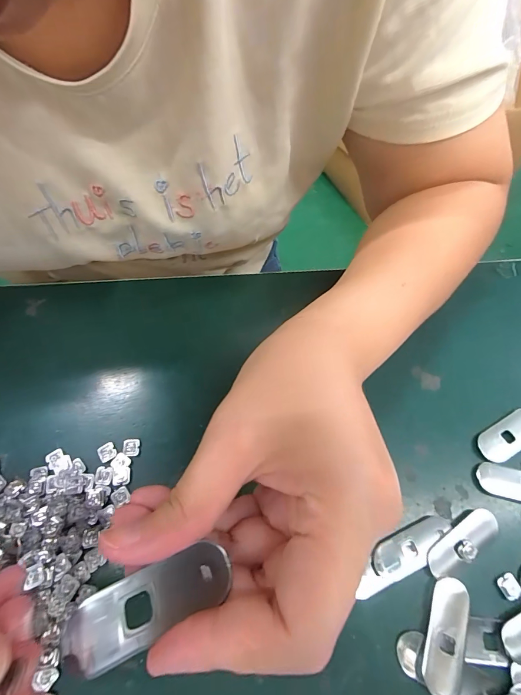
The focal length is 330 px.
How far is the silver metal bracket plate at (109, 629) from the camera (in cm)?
10.0
